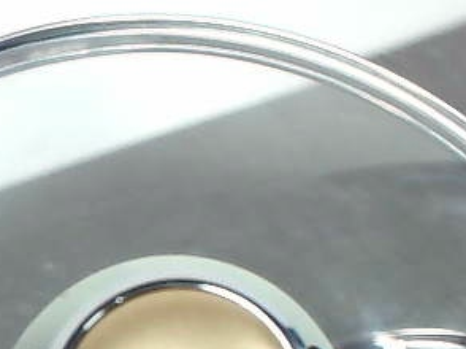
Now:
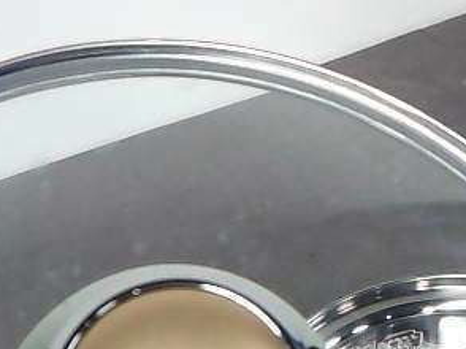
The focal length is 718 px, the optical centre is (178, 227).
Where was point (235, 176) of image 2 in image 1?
[192, 209]
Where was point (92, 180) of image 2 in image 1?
[44, 212]
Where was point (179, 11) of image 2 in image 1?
hidden
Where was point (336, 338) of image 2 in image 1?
out of view
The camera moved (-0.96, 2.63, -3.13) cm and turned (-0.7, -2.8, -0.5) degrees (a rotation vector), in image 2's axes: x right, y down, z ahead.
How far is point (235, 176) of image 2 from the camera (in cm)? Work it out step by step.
In image 1: (192, 209)
Lens distortion: small
Without the rotation = (192, 209) rotated by (0.7, 2.8, 0.5) degrees = (227, 200)
Parallax in y = 200 - 176 = 24 px
Pixels from centre = 200 - 227 = -27 px
Depth = (focal length * move down - pixels from centre * move ahead) / parallax = (718 * 2.63 - (-27) * (-3.13)) / 24 = (1888.34 - 84.51) / 24 = 1803.83 / 24 = 75.2 cm
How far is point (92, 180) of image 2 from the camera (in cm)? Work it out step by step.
In image 1: (44, 212)
Lens distortion: small
Without the rotation = (44, 212) rotated by (0.7, 2.8, 0.5) degrees = (80, 202)
Parallax in y = 202 - 180 = 22 px
Pixels from centre = 202 - 227 = -25 px
Depth = (focal length * move down - pixels from centre * move ahead) / parallax = (718 * 2.63 - (-25) * (-3.13)) / 22 = (1888.34 - 78.25) / 22 = 1810.09 / 22 = 82.3 cm
